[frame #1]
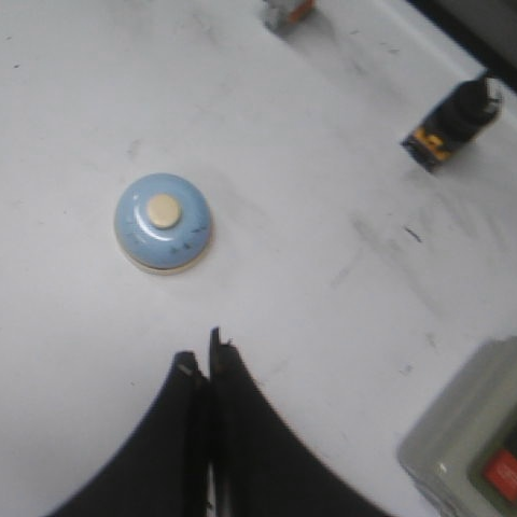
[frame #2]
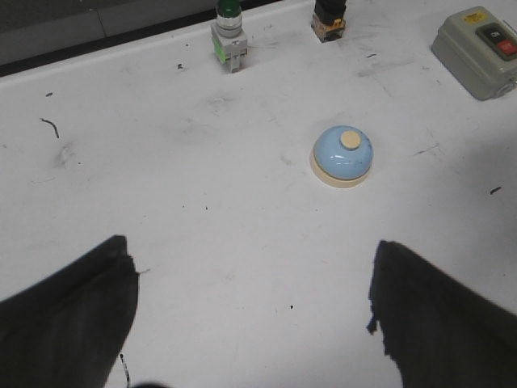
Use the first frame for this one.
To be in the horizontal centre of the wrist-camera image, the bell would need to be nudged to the right.
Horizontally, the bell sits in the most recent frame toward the right.
